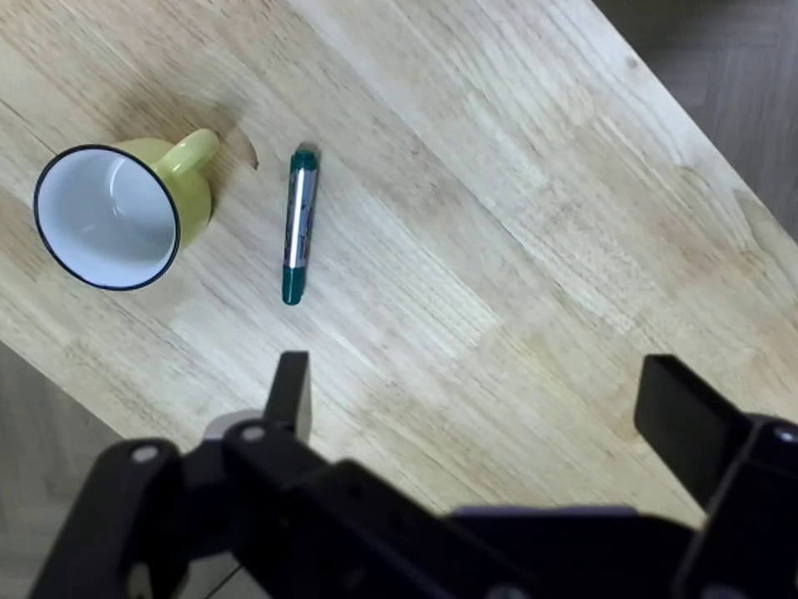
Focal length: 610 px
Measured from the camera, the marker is 43cm away.
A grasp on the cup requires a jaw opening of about 11cm.
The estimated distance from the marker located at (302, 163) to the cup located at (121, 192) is 14cm.
